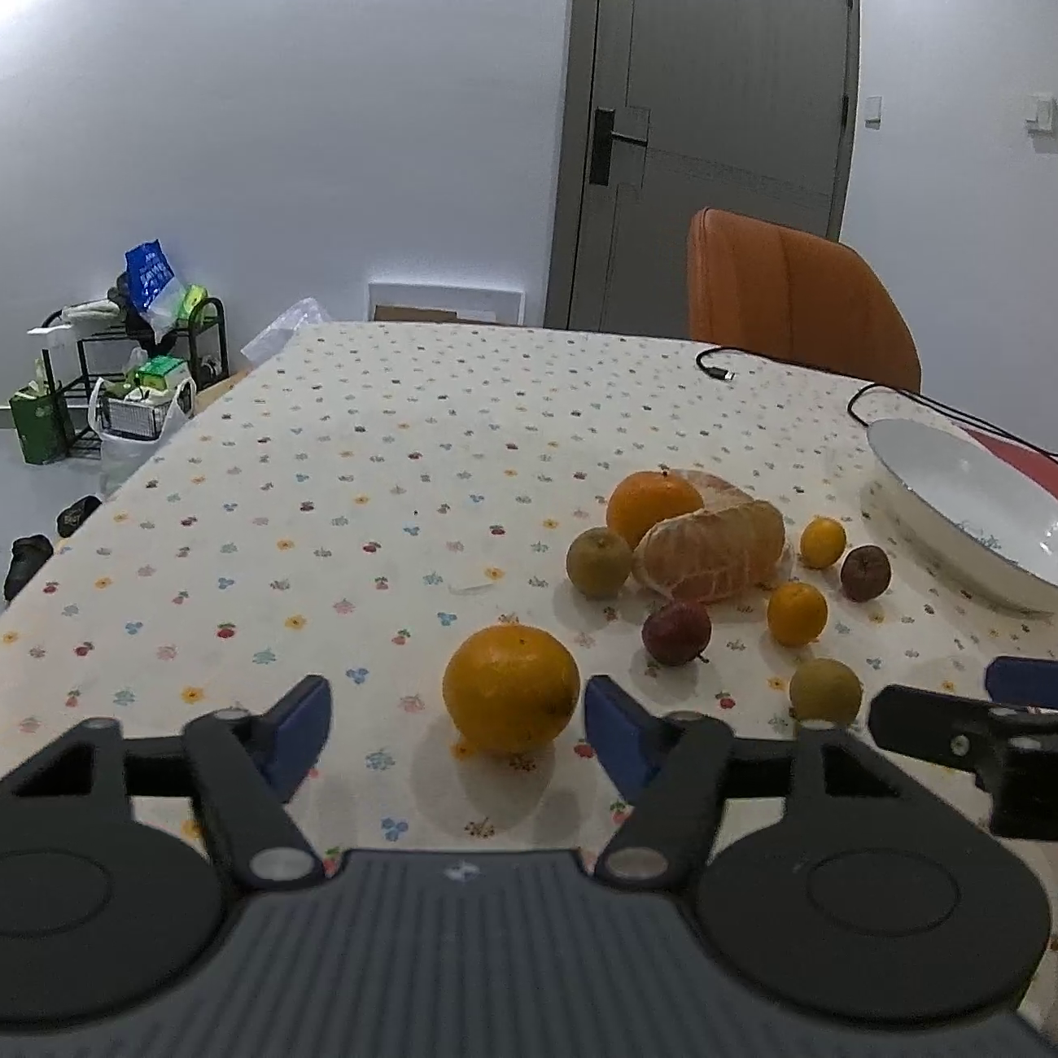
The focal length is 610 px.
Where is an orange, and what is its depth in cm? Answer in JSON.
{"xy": [509, 684], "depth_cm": 15.8}
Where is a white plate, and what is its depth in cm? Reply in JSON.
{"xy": [980, 497], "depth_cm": 32.8}
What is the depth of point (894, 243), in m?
1.157
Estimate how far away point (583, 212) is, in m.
1.512
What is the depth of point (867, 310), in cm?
69.9
